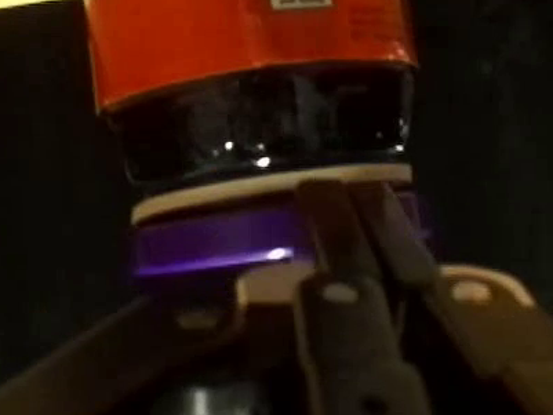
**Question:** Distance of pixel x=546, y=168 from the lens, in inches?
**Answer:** about 31.0 in

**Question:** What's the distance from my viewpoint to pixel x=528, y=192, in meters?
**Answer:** about 0.784 m

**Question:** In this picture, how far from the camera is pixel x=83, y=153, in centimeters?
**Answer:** about 81.2 cm

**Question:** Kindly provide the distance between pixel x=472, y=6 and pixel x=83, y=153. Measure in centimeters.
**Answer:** about 33.1 cm

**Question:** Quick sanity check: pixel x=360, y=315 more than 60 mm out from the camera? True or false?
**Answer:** true

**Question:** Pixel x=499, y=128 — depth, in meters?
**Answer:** about 0.788 m

